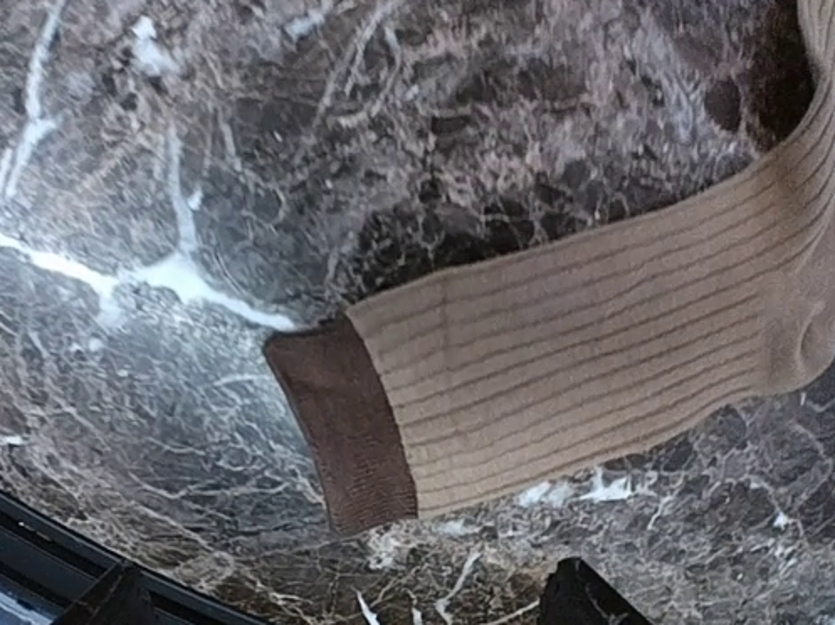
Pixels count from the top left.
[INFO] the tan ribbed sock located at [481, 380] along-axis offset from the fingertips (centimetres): 8.3
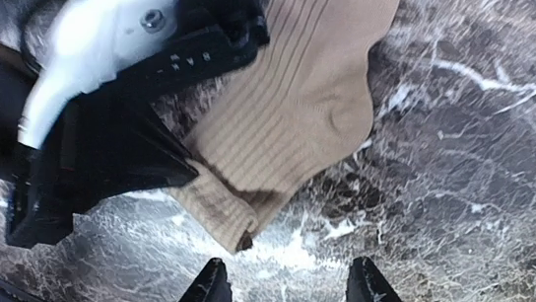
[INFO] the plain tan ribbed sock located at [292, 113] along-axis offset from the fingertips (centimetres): 11.8
